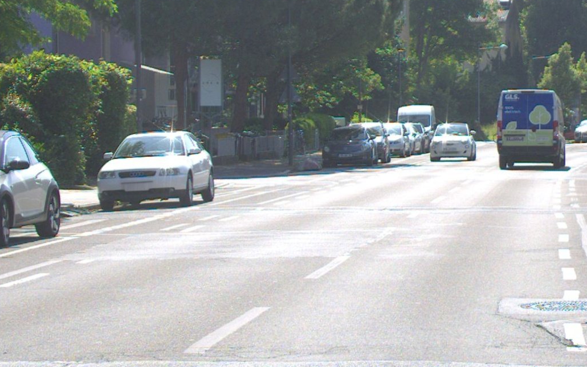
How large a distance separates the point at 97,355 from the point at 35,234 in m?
15.4

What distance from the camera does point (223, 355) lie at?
1243cm

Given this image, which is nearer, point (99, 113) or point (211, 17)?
point (99, 113)

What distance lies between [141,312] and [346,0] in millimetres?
57116

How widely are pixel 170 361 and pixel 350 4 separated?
200 ft

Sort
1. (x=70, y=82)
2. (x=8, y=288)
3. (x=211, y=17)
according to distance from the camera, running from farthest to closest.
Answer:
(x=211, y=17) > (x=70, y=82) > (x=8, y=288)

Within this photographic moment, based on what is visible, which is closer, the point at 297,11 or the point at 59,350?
the point at 59,350

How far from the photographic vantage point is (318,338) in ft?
44.0

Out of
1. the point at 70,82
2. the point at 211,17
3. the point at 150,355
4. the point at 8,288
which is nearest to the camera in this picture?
the point at 150,355

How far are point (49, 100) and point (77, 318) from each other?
3346 centimetres

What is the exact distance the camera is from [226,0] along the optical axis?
211ft

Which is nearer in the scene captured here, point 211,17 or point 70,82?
point 70,82

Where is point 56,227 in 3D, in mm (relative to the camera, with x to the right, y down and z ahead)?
(-3265, 599, 27070)

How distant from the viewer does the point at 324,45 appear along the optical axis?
6695 cm

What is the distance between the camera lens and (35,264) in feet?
69.9

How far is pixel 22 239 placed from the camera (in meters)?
24.9

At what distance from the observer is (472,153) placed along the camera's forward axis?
77769mm

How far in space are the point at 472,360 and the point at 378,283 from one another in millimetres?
5758

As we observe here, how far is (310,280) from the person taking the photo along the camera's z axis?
18.3 m

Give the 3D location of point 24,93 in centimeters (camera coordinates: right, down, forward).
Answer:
(-650, -216, 4744)

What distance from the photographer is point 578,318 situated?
14850 mm

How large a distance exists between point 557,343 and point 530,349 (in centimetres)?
53

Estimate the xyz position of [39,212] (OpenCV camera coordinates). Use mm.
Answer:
(-3328, 381, 25815)
